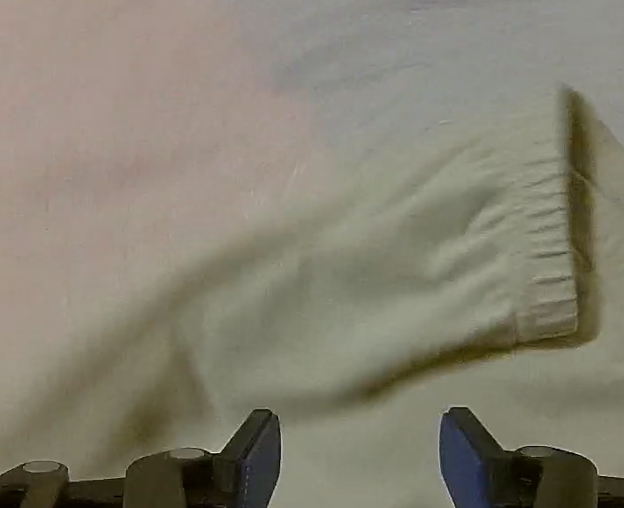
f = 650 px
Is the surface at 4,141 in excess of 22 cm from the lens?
yes
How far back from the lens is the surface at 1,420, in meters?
approximately 0.300 m
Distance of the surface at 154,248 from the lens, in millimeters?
approximately 305 mm
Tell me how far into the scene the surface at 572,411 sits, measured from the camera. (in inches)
approximately 7.0 in
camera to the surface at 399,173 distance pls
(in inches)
approximately 10.2 in
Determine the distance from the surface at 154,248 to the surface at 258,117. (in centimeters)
approximately 8.1 cm
